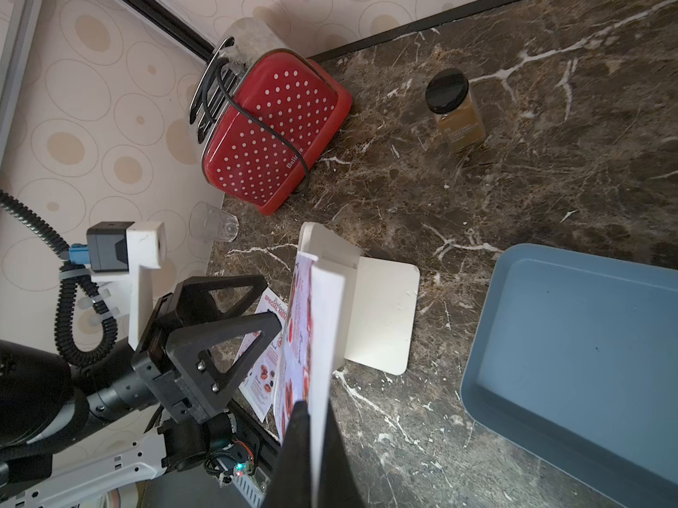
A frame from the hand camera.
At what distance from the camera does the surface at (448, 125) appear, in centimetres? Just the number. 35.5
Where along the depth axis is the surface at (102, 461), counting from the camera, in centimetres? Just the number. 40.1
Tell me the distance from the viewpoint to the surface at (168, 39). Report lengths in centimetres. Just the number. 63.4
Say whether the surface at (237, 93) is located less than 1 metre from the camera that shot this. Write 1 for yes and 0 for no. 1
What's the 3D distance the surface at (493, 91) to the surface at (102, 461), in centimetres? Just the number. 75.4
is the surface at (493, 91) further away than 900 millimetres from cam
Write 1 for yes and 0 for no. 0
